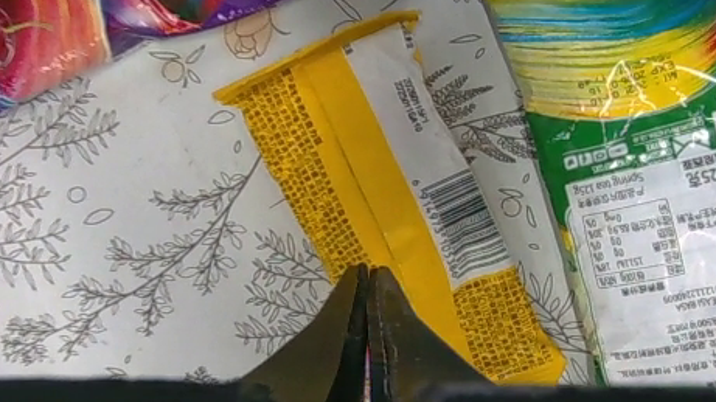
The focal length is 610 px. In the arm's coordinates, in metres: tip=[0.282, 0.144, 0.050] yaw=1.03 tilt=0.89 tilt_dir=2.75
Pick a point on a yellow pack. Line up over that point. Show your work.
Yellow pack: at (378, 183)
Where the gripper would land: (395, 266)
Offset right in the picture: about -0.002 m
Offset up in the picture: about 0.025 m
Picture right, in the arm's axes = (cos(yaw), sin(yaw)) = (cos(1.03), sin(1.03)) = (0.515, 0.857)
Picture up, in the arm's axes = (-sin(yaw), cos(yaw)) = (-0.857, 0.515)
Move = offset right * picture right + offset up * picture up = -0.002 * (0.515, 0.857) + 0.025 * (-0.857, 0.515) = (-0.022, 0.011) m
Target = tip + move = (0.282, 0.144) + (-0.022, 0.011) = (0.260, 0.155) m
Length of the move = sqrt((-0.022)^2 + 0.011^2) = 0.025 m
Lined up to begin with (within 0.02 m)? 0.025 >= 0.02, so no
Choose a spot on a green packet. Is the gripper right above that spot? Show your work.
Green packet: at (679, 28)
Where the gripper would land: (395, 266)
Offset right in the picture: about 0.077 m
Offset up in the picture: about 0.065 m
Picture right, in the arm's axes = (cos(yaw), sin(yaw)) = (cos(1.03), sin(1.03)) = (0.515, 0.857)
Picture up, in the arm's axes = (-sin(yaw), cos(yaw)) = (-0.857, 0.515)
Move = offset right * picture right + offset up * picture up = 0.077 * (0.515, 0.857) + 0.065 * (-0.857, 0.515) = (-0.016, 0.099) m
Target = tip + move = (0.282, 0.144) + (-0.016, 0.099) = (0.266, 0.243) m
Length of the move = sqrt((-0.016)^2 + 0.099^2) = 0.100 m
Lined up (within 0.02 m)? 0.100 >= 0.02, so no
